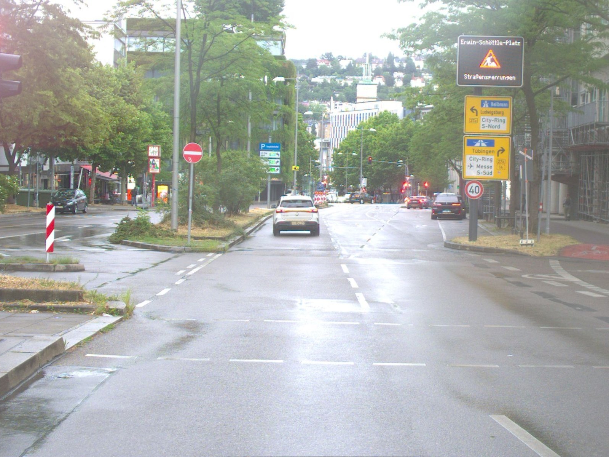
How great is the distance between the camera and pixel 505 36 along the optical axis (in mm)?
40961

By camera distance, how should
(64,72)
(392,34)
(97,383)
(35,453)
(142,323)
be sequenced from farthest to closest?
(64,72)
(392,34)
(142,323)
(97,383)
(35,453)

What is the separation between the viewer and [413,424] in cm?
926

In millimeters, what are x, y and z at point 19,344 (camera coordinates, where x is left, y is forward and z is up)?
(2650, 12190, -1069)

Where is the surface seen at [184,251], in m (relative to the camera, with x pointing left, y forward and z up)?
(3.30, 36.00, -0.64)

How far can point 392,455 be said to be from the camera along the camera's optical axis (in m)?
8.03

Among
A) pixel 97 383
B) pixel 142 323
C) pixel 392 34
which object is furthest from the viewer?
pixel 392 34

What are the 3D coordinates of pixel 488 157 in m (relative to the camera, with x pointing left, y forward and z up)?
(-5.90, 41.66, 2.26)

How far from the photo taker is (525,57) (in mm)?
41178

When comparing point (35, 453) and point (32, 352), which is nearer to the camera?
point (35, 453)

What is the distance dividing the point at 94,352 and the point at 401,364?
306cm

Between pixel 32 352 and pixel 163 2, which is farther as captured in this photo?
pixel 163 2

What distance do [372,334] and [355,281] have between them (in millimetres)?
10163

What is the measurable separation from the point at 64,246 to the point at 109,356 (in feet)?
51.7

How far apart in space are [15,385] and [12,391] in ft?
0.24

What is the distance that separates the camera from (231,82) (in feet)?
186

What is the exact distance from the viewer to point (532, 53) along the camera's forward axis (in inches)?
1608

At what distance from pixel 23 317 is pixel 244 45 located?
32.7 m

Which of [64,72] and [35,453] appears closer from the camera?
[35,453]

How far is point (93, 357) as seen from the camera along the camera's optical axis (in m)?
12.6

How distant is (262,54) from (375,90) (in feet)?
26.6

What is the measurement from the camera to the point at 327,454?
810 centimetres

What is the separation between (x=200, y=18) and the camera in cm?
4612
